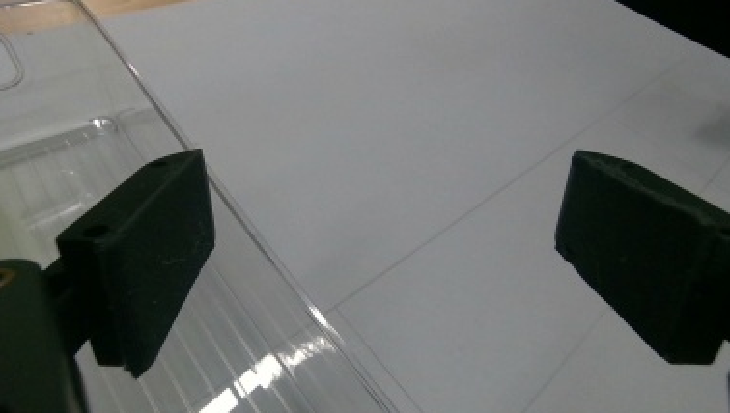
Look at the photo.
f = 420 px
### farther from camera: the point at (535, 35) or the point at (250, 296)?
the point at (535, 35)

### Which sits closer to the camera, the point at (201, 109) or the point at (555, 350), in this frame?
the point at (555, 350)

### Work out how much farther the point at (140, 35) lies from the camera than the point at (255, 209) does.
8.4 cm

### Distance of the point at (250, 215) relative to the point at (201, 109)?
9.5 cm

